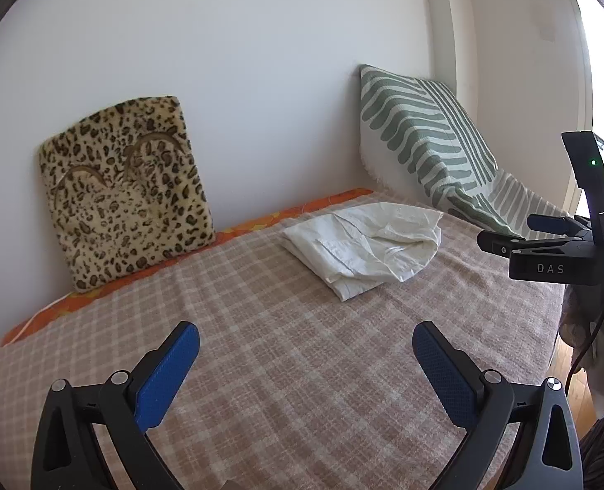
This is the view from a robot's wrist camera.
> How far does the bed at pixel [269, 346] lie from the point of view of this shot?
28.2 centimetres.
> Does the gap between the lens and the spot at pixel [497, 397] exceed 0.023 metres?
Yes.
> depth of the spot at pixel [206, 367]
25.8 centimetres.
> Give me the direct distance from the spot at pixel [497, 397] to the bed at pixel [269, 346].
26.2 centimetres.
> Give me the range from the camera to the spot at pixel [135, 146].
39.5 centimetres.
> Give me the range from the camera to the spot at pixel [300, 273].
39.7 centimetres.
